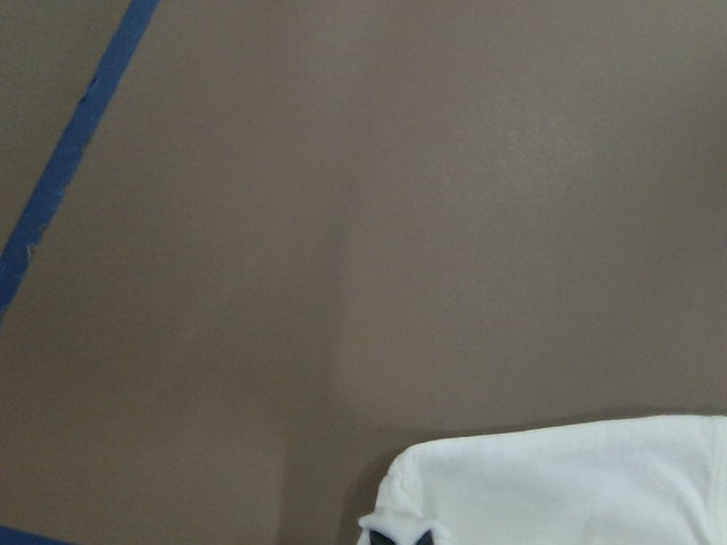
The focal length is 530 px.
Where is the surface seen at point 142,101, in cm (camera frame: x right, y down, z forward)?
(-8.8, -6.9, 20.9)

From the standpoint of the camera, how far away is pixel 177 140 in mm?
209

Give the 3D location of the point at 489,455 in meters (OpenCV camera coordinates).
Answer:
(0.049, 0.071, 0.209)

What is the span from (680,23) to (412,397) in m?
0.260

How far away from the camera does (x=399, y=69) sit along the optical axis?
24.1cm

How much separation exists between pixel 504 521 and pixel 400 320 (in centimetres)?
8.9

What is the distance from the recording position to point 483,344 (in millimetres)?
223

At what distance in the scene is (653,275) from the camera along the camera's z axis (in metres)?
0.252

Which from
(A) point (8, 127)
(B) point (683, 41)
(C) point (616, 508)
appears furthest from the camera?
(B) point (683, 41)

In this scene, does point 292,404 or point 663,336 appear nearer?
point 292,404

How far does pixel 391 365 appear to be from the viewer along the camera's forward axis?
211mm

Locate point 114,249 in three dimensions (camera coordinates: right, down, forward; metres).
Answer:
(-0.092, -0.010, 0.195)

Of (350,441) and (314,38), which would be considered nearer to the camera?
(350,441)

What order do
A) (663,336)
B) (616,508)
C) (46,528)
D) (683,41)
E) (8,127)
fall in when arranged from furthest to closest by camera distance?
(683,41) > (663,336) > (616,508) > (8,127) > (46,528)

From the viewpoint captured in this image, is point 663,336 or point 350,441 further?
point 663,336

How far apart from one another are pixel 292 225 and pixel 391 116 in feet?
0.226

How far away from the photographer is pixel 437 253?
0.227 metres

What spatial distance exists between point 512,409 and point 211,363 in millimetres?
123

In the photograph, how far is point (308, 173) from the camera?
22.0 cm

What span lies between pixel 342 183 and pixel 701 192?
0.188m

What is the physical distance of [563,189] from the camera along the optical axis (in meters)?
0.250

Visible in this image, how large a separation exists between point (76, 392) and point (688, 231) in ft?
0.920

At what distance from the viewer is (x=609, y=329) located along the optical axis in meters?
0.239
